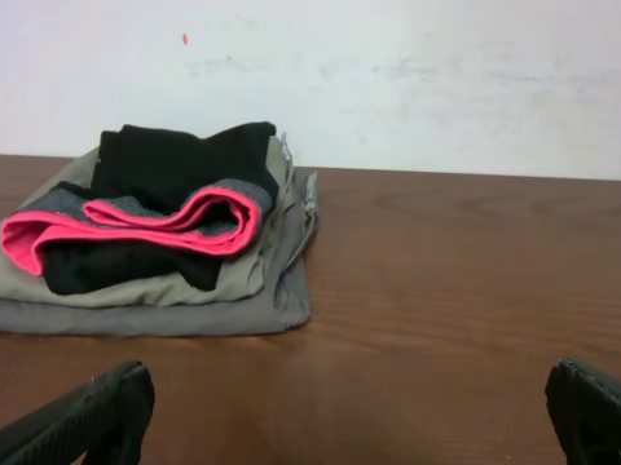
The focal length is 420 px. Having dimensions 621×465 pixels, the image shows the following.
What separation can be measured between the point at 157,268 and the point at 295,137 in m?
0.34

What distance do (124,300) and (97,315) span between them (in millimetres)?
25

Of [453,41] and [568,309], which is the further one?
[453,41]

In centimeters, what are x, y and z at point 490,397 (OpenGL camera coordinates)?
(12.6, -11.5, -28.0)

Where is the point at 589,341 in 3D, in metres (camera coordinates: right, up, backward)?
(0.228, -0.090, -0.320)

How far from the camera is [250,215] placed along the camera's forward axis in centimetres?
29.9

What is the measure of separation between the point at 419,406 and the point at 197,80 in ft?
1.61

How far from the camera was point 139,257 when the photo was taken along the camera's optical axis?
0.31 meters

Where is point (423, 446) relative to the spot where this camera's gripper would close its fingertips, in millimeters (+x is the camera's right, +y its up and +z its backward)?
(61, -98, -157)

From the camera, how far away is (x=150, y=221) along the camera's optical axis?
1.030 ft

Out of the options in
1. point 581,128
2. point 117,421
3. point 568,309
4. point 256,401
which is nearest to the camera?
point 117,421

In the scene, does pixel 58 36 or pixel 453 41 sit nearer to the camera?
pixel 453 41

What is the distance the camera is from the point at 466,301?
366 mm

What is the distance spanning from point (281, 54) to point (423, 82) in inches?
7.48

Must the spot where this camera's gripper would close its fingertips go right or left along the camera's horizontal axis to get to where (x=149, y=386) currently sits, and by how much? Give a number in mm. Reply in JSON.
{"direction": "left", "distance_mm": 45}

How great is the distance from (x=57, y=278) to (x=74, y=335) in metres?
0.05

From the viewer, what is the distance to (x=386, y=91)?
0.56 metres

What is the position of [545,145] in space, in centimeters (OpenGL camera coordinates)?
(34.1, 12.7, -57.7)

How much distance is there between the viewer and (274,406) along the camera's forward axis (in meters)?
0.28

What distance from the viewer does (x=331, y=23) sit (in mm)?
523

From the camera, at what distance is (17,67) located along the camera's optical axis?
0.59 metres

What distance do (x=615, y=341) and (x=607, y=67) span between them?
1.288 ft

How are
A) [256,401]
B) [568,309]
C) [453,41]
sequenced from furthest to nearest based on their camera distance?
[453,41], [568,309], [256,401]

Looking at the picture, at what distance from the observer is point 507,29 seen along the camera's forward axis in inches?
19.83

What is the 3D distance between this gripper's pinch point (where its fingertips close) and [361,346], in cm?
23.6

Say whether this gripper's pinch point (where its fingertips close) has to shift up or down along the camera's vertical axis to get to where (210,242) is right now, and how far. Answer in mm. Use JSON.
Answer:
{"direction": "up", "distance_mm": 27}
